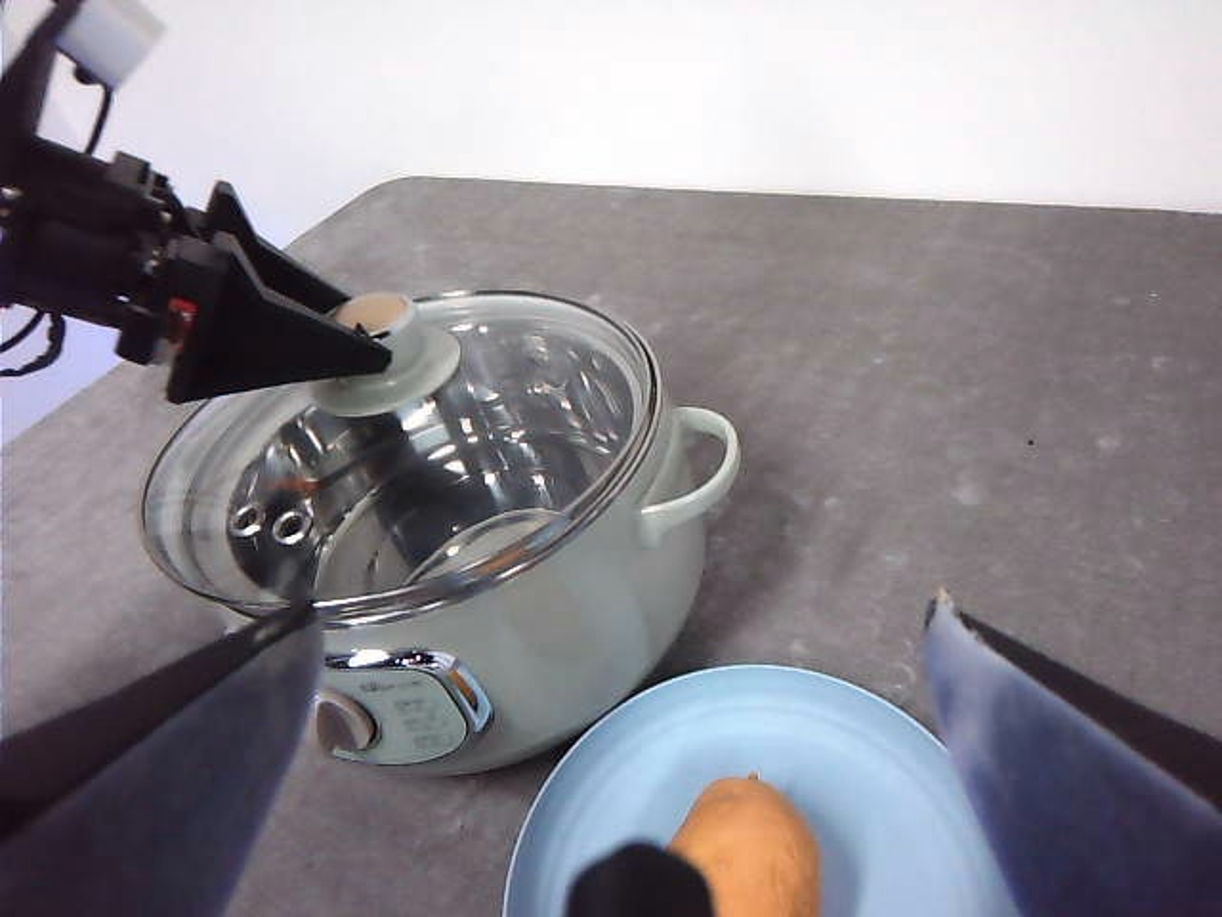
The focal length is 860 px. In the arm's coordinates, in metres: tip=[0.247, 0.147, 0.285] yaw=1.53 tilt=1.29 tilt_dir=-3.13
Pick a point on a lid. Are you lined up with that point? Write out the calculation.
Lid: pixel (375, 497)
Spot straight below the gripper: below the image
Offset right in the image ≈ -0.182 m
Offset up in the image ≈ 0.299 m
Image right, in the arm's axes = (cos(yaw), sin(yaw)) = (cos(1.53), sin(1.53)) = (0.041, 0.999)
Image up, in the arm's axes = (-sin(yaw), cos(yaw)) = (-0.999, 0.041)
Move = offset right × image right + offset up × image up = -0.182 × (0.041, 0.999) + 0.299 × (-0.999, 0.041) = (-0.306, -0.170) m
Target = tip + move = (0.247, 0.147) + (-0.306, -0.170) = (-0.059, -0.023) m
Length of the move = √((-0.306)² + (-0.170)²) = 0.350 m
Lined up (within 0.02 m)? 0.350 ≥ 0.02, so no
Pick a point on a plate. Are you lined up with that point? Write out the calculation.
Plate: pixel (871, 782)
Spot straight below the gripper: below the image
Offset right in the image ≈ 0.069 m
Offset up in the image ≈ 0.123 m
Image right, in the arm's axes = (cos(yaw), sin(yaw)) = (cos(1.53), sin(1.53)) = (0.041, 0.999)
Image up, in the arm's axes = (-sin(yaw), cos(yaw)) = (-0.999, 0.041)
Move = offset right × image right + offset up × image up = 0.069 × (0.041, 0.999) + 0.123 × (-0.999, 0.041) = (-0.120, 0.074) m
Target = tip + move = (0.247, 0.147) + (-0.120, 0.074) = (0.127, 0.221) m
Length of the move = √((-0.120)² + 0.074²) = 0.141 m
Lined up (within 0.02 m)? 0.141 ≥ 0.02, so no
